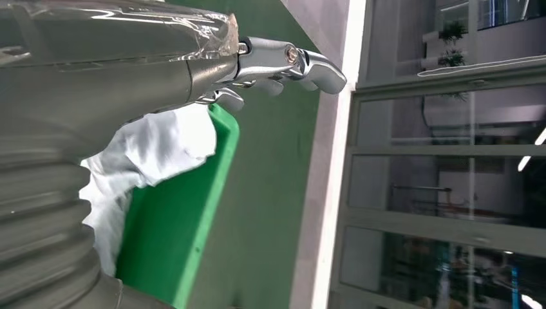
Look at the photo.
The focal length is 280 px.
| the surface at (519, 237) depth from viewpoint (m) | 1.493 |
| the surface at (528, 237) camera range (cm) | 147.5 |
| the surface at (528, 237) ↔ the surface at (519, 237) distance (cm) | 3.4 |
